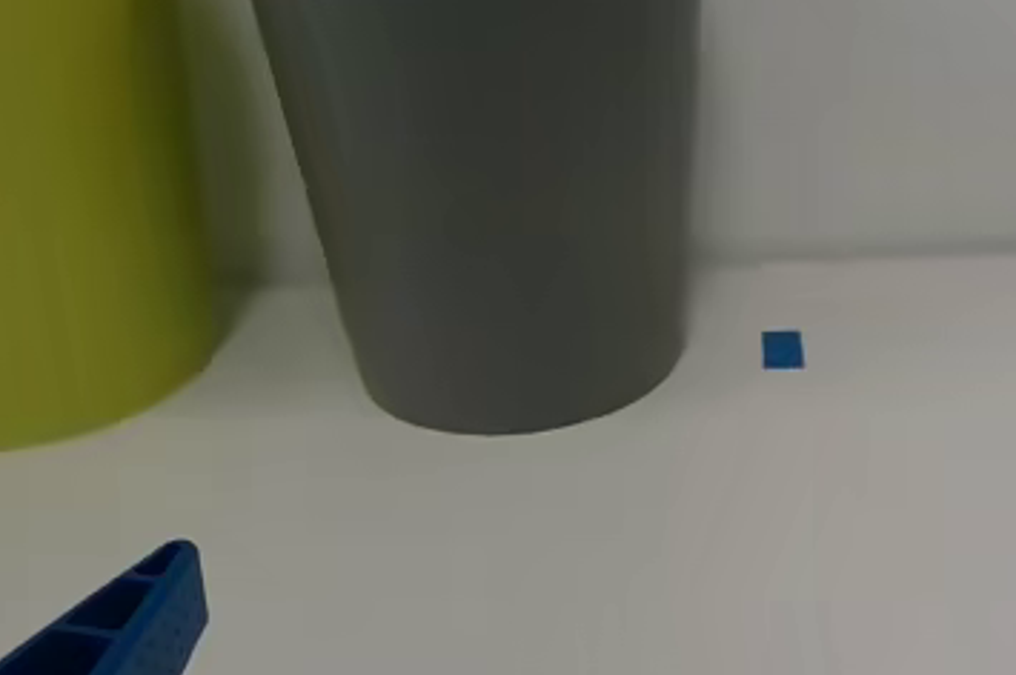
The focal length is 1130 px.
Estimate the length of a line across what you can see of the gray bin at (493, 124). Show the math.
True size ≈ 16.4 cm
Edges: (300, 161), (691, 130)
Size in the image = √((691 − 300)² + (161 − 130)²) = 392 px
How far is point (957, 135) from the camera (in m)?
0.610
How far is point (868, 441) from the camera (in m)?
0.462
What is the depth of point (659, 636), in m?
0.364
